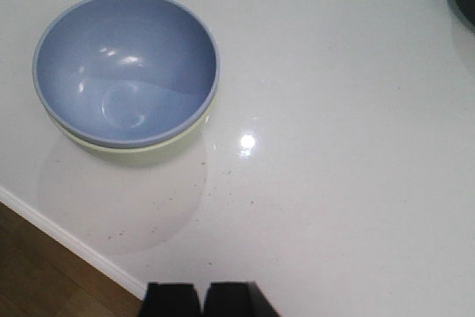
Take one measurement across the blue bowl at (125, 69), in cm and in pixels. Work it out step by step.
True span ≈ 13.3 cm
Edge pixels: (33, 74), (218, 74)
Span in pixels = 218 - 33 = 185 px
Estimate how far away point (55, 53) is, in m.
0.331
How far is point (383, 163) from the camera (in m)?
0.361
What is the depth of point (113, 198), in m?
0.350
